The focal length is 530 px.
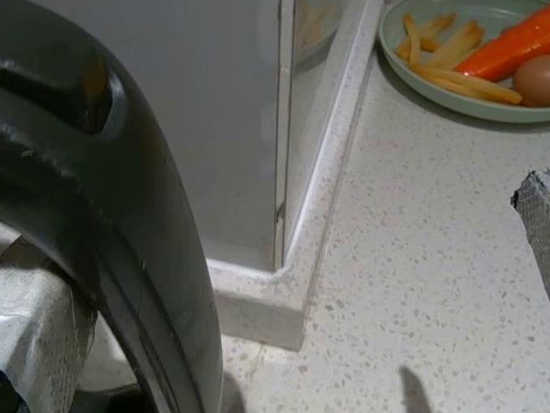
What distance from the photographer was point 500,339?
0.945ft

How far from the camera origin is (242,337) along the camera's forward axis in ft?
0.934

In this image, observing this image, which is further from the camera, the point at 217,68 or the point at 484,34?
the point at 484,34

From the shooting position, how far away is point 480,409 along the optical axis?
26.1 cm

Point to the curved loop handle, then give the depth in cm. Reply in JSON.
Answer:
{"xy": [99, 163], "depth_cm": 7.5}

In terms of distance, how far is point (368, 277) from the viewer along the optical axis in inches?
12.41

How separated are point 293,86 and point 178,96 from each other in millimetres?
44

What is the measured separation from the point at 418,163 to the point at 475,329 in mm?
136

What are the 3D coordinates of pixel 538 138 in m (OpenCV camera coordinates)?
(0.201, -0.052, 0.409)

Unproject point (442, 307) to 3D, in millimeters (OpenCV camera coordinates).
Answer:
(95, 57, 302)

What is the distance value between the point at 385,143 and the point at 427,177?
44 mm

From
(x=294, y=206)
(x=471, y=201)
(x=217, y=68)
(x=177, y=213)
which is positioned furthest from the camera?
(x=471, y=201)

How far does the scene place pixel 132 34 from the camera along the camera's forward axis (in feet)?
0.615

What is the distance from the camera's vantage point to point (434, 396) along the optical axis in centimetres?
26.5

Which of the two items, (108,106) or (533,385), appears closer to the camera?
(108,106)

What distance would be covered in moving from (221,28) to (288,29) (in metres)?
0.022

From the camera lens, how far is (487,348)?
0.285m

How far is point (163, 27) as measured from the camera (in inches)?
7.17
